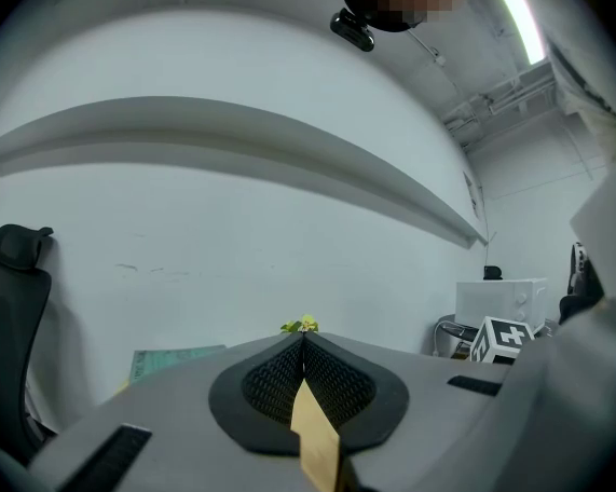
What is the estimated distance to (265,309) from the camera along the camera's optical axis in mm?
490

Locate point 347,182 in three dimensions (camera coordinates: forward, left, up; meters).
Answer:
(0.714, -0.184, 0.291)

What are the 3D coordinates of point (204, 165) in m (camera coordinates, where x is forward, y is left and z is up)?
(0.465, 0.349, 0.276)

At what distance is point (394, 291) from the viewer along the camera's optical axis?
0.75 m

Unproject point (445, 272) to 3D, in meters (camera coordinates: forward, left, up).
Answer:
(1.051, -1.070, -0.201)

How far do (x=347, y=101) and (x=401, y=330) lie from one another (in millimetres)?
1173

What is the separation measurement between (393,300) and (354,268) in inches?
12.08

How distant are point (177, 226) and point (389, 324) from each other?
38.05 inches

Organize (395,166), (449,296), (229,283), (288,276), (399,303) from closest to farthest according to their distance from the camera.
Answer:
(229,283) → (288,276) → (395,166) → (399,303) → (449,296)

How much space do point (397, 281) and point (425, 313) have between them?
1.291 feet

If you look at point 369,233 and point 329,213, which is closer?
point 329,213

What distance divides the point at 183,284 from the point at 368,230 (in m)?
0.74

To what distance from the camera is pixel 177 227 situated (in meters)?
0.41

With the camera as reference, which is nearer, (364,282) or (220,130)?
(220,130)

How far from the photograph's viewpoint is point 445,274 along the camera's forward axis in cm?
104.6

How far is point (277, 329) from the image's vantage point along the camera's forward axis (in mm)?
494

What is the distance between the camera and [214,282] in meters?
0.44

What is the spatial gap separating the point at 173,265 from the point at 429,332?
1.42m

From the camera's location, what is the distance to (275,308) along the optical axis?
503 mm

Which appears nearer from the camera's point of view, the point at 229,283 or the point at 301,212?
the point at 229,283

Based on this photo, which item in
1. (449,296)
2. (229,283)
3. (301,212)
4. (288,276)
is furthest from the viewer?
(449,296)

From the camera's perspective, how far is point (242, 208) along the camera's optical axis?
1.650 feet

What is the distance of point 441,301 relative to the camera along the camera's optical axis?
98.5 centimetres
